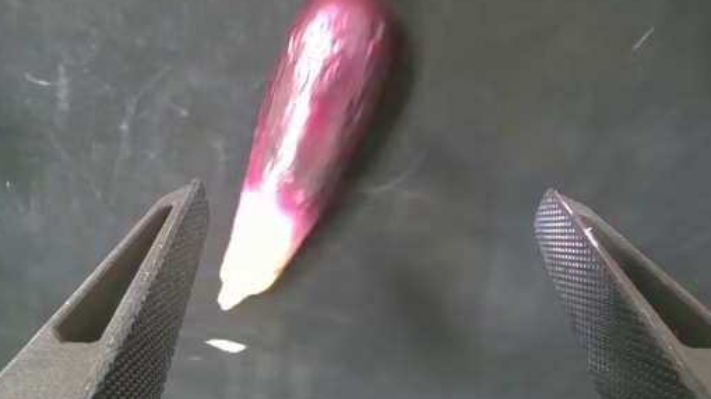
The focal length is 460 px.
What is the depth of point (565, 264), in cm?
11.4
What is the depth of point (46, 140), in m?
0.250
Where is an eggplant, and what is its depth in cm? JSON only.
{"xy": [323, 88], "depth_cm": 17.4}
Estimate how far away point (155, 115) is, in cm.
23.1
